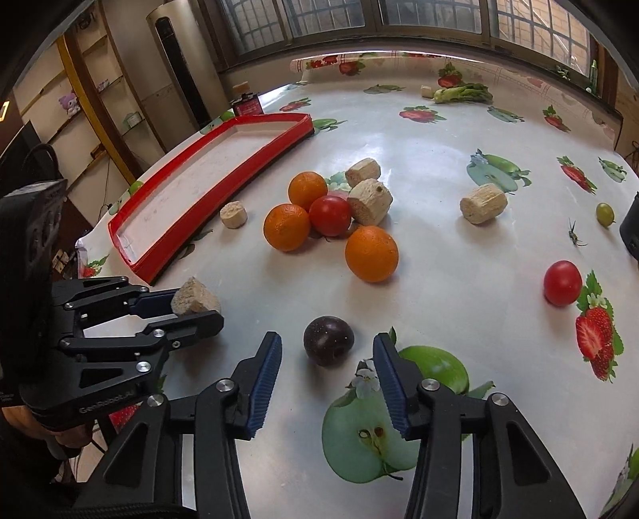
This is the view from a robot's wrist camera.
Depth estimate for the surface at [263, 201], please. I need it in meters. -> 0.238 meters
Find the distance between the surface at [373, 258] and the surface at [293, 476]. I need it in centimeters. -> 13.6 centimeters
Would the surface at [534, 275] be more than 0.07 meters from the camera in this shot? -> Yes
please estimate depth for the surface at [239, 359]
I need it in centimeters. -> 14.9 centimeters
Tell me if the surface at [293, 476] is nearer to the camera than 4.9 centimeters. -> No
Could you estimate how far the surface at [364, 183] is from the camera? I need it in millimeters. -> 173 millimeters
